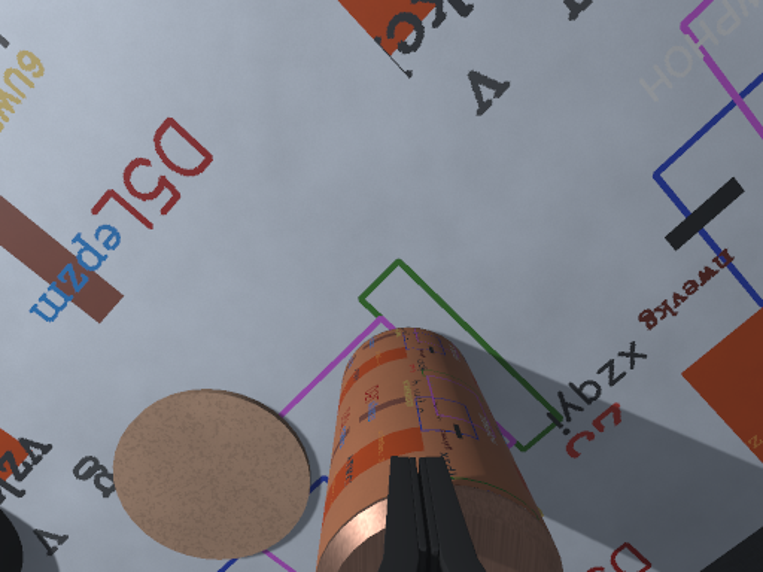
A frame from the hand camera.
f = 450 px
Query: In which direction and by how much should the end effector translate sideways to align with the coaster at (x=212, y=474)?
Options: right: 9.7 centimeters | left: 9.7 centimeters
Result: left: 9.7 centimeters
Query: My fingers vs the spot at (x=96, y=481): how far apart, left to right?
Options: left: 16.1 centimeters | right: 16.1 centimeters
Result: left: 16.1 centimeters
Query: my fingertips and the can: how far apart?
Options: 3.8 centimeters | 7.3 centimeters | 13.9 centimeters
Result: 3.8 centimeters
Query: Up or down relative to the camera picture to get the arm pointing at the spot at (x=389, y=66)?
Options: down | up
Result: up
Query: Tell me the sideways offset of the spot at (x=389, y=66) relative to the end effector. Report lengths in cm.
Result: Left: 0.3 centimeters.
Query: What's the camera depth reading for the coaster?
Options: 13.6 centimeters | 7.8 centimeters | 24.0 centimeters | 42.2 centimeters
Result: 24.0 centimeters
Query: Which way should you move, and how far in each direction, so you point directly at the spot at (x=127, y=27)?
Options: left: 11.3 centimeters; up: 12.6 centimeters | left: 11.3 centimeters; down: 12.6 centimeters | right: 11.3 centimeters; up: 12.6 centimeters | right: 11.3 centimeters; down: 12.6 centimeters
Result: left: 11.3 centimeters; up: 12.6 centimeters
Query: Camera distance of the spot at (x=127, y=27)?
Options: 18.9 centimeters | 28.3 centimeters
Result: 18.9 centimeters
